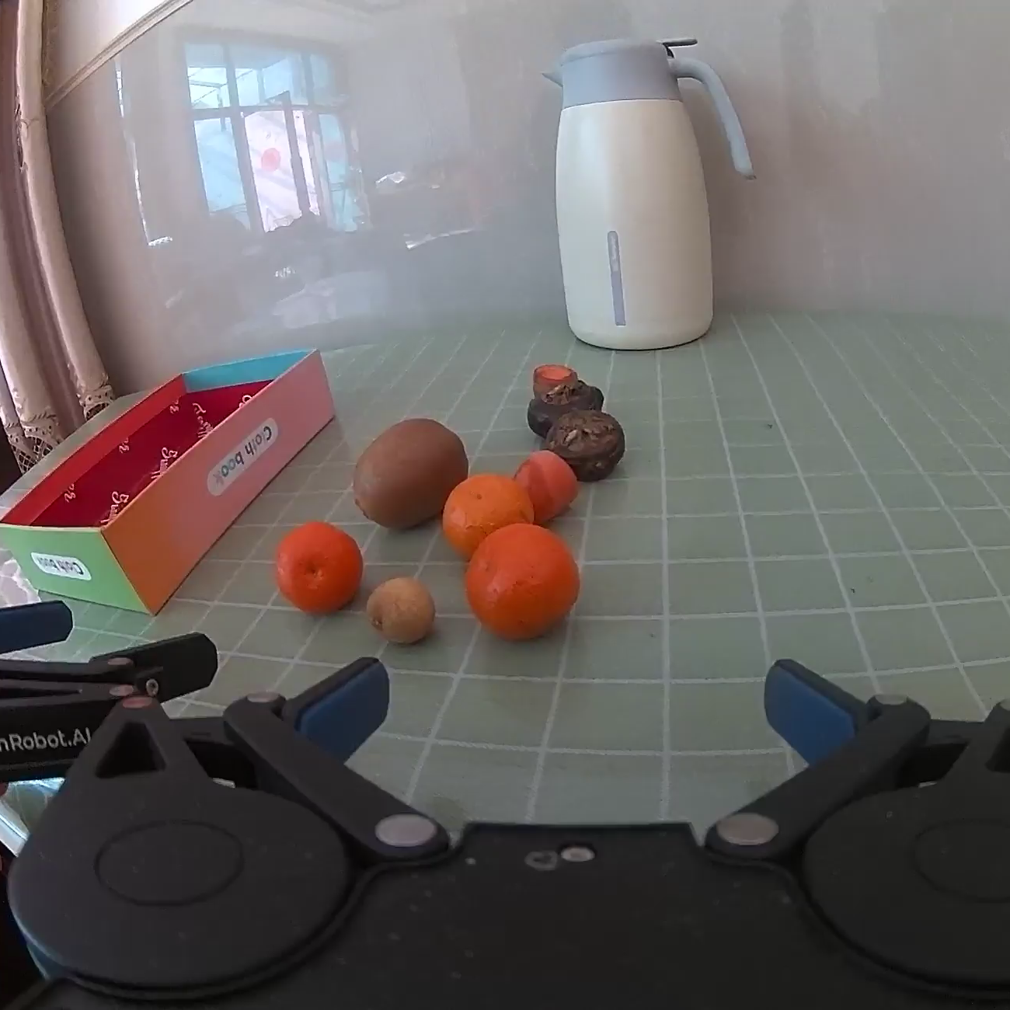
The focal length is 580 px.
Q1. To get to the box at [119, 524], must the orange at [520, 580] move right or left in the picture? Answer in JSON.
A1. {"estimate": "left"}

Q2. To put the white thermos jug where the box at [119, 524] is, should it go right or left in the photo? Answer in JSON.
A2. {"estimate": "left"}

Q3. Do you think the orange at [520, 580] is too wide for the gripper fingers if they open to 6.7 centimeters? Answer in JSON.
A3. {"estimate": false}

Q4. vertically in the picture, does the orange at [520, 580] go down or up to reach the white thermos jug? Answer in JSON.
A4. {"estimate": "up"}

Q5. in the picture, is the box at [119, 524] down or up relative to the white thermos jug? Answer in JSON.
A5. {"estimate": "down"}

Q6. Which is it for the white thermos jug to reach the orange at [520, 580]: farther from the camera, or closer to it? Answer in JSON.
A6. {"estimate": "closer"}

